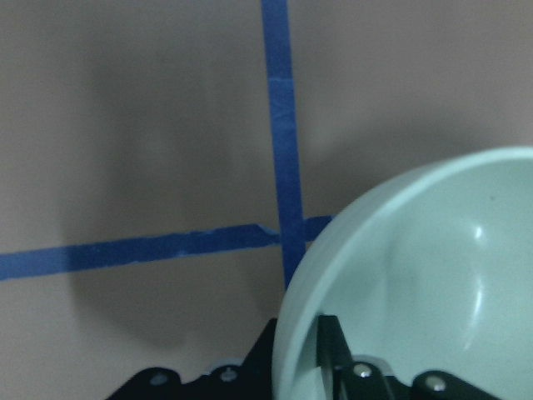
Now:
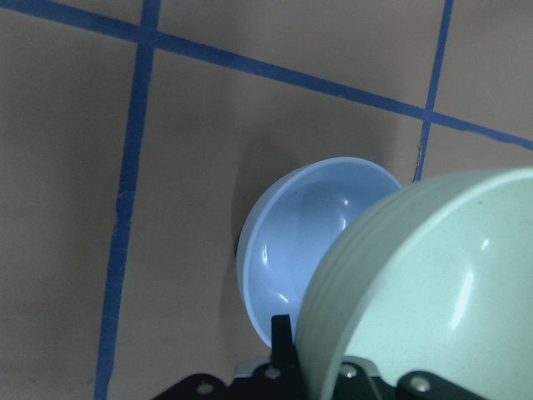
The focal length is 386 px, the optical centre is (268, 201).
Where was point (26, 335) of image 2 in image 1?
out of view
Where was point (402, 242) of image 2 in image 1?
moved
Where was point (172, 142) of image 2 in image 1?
out of view
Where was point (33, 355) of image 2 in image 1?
out of view
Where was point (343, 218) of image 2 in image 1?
out of view
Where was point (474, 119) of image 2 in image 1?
out of view
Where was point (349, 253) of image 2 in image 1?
moved
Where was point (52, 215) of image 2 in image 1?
out of view
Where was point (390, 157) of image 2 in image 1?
out of view
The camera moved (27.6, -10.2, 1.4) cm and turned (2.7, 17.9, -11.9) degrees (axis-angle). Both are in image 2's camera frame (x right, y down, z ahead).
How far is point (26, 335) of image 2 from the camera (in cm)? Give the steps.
Match in image 1: out of view, so can't triangulate
Estimated depth ~ 22.3 cm
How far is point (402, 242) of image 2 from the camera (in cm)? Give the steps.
Match in image 1: it moved, so can't triangulate
Estimated depth ~ 10.3 cm
